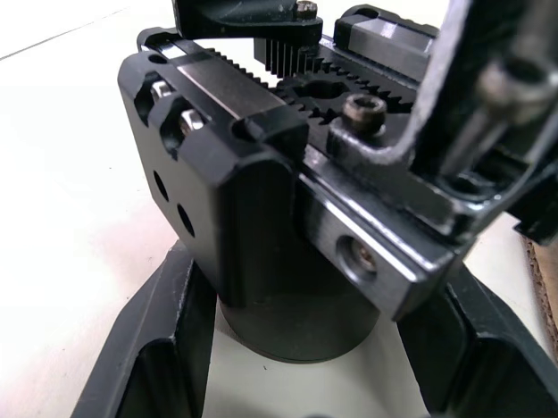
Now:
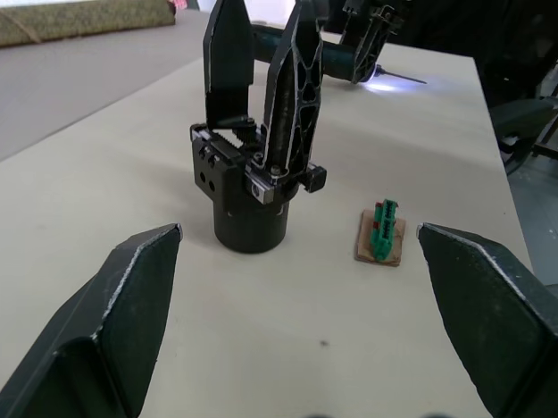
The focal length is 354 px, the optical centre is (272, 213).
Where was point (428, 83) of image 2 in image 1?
out of view
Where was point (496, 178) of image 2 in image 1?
out of view
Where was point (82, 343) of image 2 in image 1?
on the gripper
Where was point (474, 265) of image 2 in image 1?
on the gripper
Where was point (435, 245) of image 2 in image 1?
on the gripper
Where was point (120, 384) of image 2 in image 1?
on the gripper
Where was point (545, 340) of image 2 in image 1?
on the gripper
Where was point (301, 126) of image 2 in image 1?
moved
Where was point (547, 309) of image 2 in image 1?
on the gripper
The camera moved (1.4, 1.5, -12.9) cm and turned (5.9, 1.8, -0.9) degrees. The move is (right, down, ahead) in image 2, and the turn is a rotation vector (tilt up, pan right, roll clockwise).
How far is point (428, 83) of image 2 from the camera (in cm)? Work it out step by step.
Match in image 1: out of view, so can't triangulate
Estimated depth: about 50.0 cm
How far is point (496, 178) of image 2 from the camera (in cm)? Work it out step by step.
Match in image 1: out of view, so can't triangulate
Estimated depth: about 30.3 cm
